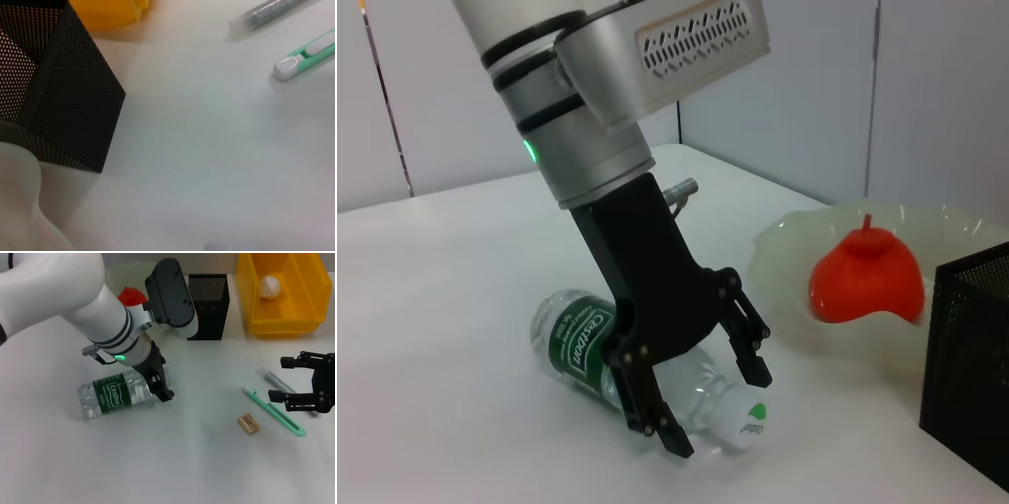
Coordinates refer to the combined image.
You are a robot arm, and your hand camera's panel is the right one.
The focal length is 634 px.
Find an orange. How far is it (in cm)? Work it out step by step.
Position in the image: (865, 275)
Opposite edges: (814, 268), (919, 269)
Apparent size = √((919 - 814)² + (269 - 268)²) = 105 px
Actual size ≈ 7.8 cm
Distance from the camera = focal length · actual size / apparent size = 634 · 7.8 / 105 = 47.1 cm
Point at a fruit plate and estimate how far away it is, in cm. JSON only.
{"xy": [789, 247], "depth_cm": 54.5}
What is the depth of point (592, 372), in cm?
40.6
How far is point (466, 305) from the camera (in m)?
0.568
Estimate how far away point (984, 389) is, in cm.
34.1
